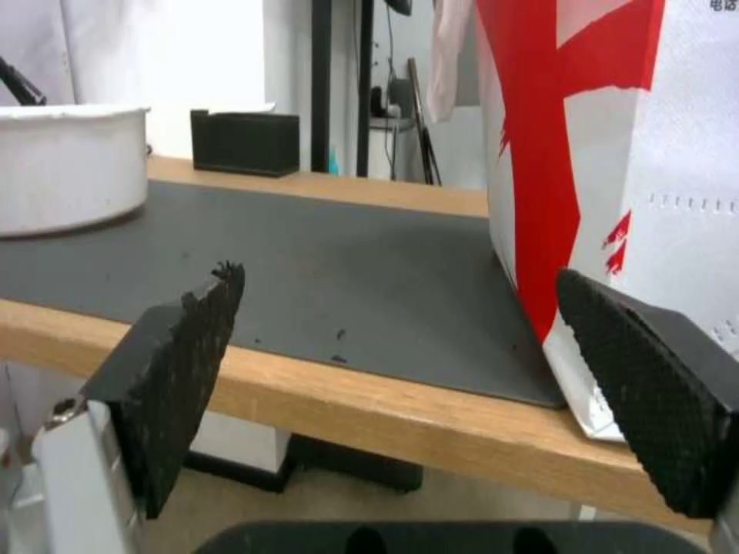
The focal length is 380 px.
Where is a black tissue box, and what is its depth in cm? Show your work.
Position in the image: (235, 143)
Opposite edges: (192, 140), (298, 146)
Size in the image = √((298 - 192)² + (146 - 140)²) = 106 px
Actual size ≈ 22.5 cm
Depth = focal length × actual size / size in the image = 380 × 22.5 / 106 = 80.7 cm
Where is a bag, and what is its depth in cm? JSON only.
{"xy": [609, 101], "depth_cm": 18.0}
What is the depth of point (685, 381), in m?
0.076
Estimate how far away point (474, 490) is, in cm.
120.3
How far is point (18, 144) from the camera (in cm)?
35.4
